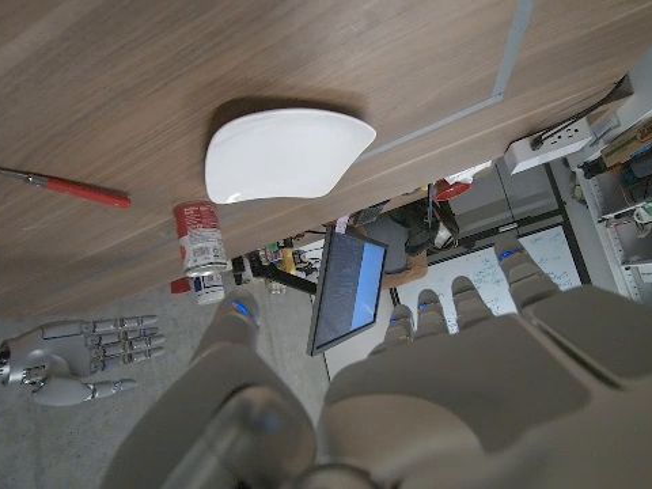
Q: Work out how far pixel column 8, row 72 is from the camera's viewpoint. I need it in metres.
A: 0.25
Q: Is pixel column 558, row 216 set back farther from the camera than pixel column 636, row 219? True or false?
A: true
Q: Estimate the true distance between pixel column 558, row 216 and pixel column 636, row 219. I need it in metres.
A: 0.41
